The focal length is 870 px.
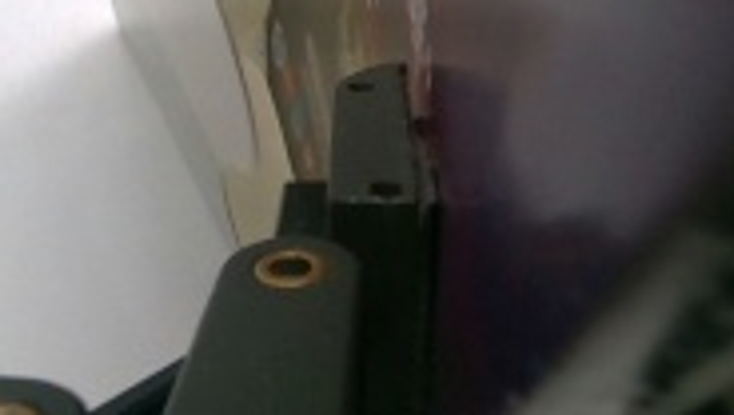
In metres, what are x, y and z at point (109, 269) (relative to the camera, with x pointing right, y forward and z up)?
(-0.081, 0.278, -0.019)

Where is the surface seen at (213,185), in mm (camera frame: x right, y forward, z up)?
(-47, 267, 7)

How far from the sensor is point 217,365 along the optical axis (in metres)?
0.066

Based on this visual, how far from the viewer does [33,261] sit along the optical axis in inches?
10.99

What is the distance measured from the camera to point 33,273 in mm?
277

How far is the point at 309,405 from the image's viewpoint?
0.204 ft

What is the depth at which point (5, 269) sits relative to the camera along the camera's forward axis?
0.278 meters

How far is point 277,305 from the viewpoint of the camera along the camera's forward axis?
0.073 meters

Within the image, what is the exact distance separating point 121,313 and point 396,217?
0.675 ft

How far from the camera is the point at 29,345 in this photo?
268 mm

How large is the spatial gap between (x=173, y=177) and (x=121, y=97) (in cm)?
3.8

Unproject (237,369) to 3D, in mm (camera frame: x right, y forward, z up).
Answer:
(-10, 66, -12)

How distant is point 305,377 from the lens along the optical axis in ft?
0.213

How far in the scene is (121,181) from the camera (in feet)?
0.959
